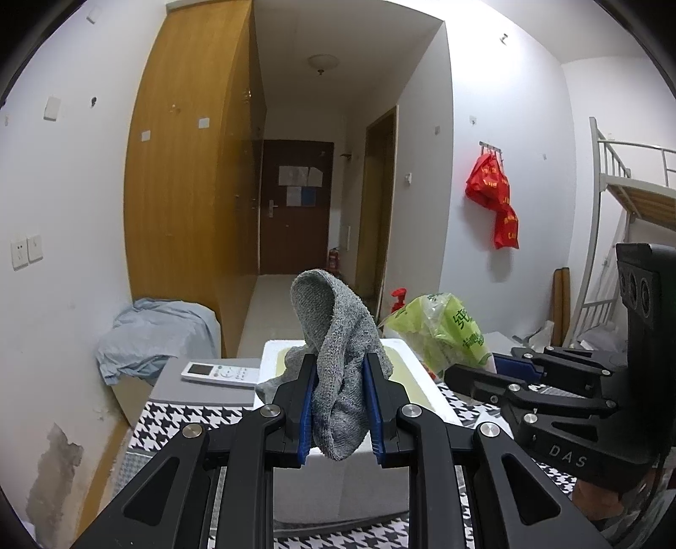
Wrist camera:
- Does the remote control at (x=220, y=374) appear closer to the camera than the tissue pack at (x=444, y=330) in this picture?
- No
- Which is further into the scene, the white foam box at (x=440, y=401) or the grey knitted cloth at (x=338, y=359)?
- The white foam box
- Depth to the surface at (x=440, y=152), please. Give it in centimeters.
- About 134.1 centimeters
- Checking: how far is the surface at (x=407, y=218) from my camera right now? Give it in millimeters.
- About 1851 millimeters
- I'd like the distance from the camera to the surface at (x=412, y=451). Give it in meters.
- About 0.066 meters
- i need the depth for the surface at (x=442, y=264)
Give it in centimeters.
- About 144.1 centimeters
